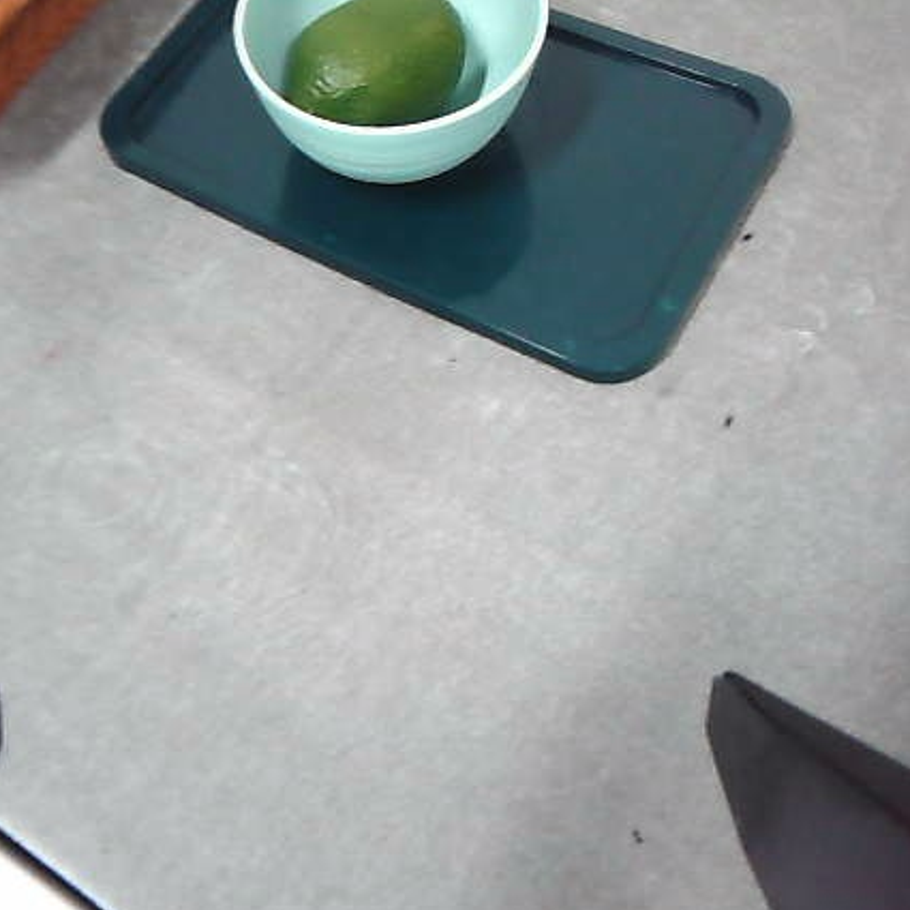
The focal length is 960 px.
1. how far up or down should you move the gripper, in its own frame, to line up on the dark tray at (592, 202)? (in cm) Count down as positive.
-3.3
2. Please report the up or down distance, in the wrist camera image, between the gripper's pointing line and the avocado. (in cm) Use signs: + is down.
-8.8
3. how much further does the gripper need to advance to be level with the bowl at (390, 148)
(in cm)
26.9
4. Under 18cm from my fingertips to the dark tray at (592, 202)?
nope
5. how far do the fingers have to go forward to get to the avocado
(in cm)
29.7
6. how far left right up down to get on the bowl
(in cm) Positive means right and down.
[1.3, -5.6]
